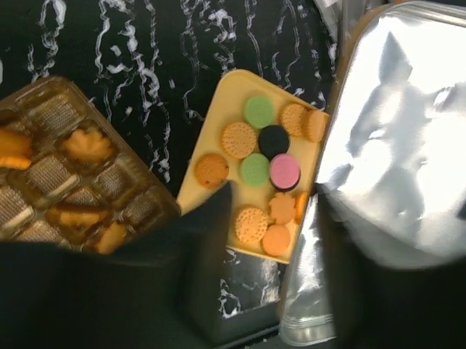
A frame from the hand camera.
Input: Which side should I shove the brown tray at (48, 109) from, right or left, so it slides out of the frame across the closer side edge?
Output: right
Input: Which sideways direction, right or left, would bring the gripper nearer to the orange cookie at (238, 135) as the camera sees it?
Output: left
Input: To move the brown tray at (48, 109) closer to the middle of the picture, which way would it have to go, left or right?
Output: right
